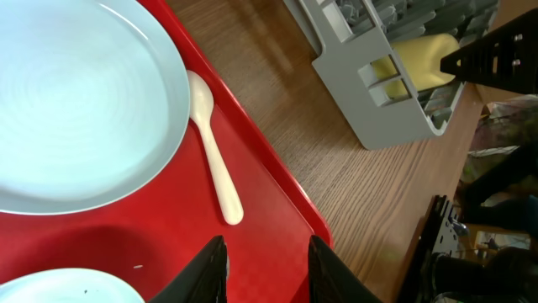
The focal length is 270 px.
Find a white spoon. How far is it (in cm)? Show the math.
Location: (200, 92)
Edge pixels: (192, 71), (233, 224)
Apparent size = √((233 - 192)² + (224 - 71)²) = 158 px
Actual size ≈ 15.3 cm
Distance from the camera = focal length × actual size / apparent size = 270 × 15.3 / 158 = 26.1 cm
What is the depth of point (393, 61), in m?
0.304
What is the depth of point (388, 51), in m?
0.300
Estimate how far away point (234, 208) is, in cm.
26.8
